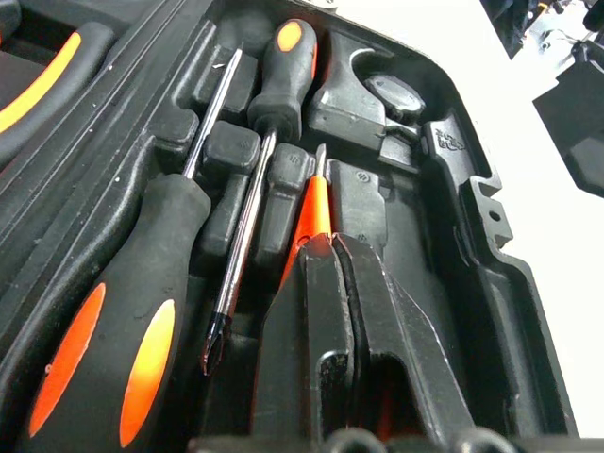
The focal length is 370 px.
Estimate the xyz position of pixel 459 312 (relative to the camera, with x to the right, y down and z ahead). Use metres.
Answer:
(0.054, 0.028, 0.127)

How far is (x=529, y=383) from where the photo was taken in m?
0.103

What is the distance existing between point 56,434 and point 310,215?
7.8cm

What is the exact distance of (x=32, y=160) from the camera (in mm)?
90

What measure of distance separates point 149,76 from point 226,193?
4.8 cm

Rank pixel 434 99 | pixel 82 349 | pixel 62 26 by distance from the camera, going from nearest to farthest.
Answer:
pixel 82 349 < pixel 62 26 < pixel 434 99

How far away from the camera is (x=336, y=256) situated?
8.2 cm

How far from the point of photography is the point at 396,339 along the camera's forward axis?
0.195 ft

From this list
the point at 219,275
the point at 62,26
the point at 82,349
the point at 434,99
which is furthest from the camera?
the point at 434,99

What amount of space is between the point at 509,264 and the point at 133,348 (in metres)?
0.115

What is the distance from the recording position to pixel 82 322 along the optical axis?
0.075 m

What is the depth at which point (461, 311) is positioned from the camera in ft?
0.413

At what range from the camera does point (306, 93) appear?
15.8 cm

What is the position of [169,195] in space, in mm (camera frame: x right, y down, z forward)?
(-35, -9, 99)

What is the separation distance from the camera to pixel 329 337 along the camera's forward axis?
57mm

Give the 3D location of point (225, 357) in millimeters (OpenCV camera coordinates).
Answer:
(-18, 31, 90)

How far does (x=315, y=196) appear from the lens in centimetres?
11.8

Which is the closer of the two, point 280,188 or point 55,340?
point 55,340

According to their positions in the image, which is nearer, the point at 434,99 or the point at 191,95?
the point at 191,95

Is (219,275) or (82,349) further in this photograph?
(219,275)

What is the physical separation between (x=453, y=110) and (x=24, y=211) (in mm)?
180

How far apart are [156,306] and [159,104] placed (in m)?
0.071
